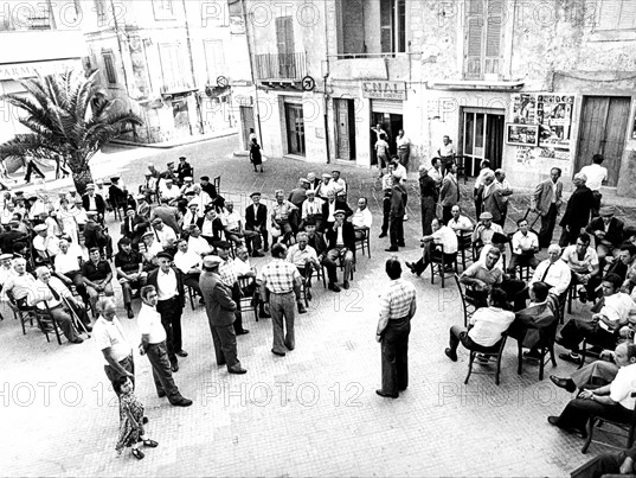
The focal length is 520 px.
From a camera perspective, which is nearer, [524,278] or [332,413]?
[332,413]

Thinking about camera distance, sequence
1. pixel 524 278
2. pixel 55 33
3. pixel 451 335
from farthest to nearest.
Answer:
1. pixel 55 33
2. pixel 524 278
3. pixel 451 335

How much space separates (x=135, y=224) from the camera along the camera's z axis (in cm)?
1115

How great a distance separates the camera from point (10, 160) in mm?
22235

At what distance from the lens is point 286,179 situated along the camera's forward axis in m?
18.2

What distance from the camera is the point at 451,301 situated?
8.78m

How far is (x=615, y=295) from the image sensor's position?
6.48m

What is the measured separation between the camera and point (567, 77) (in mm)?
12757

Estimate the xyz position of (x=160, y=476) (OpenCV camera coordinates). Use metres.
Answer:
(-1.69, 2.55, 5.61)

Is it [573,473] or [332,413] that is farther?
[332,413]

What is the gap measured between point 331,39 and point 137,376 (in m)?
13.8

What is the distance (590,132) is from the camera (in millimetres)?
12914

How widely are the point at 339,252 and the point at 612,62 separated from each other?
8.06m

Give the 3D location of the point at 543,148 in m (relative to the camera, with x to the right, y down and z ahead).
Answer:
(5.90, -2.36, 13.70)

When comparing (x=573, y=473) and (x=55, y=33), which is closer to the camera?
(x=573, y=473)

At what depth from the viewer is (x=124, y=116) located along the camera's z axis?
17.2 m

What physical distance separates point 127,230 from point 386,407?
23.2 ft

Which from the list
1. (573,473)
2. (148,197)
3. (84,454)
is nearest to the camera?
(573,473)

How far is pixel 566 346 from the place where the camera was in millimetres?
6890

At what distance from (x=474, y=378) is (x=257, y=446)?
9.47 feet

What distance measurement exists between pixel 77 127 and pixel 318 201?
9377mm

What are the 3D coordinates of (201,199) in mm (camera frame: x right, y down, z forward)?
(-2673, -901, 12020)

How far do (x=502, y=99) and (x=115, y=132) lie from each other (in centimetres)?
1193
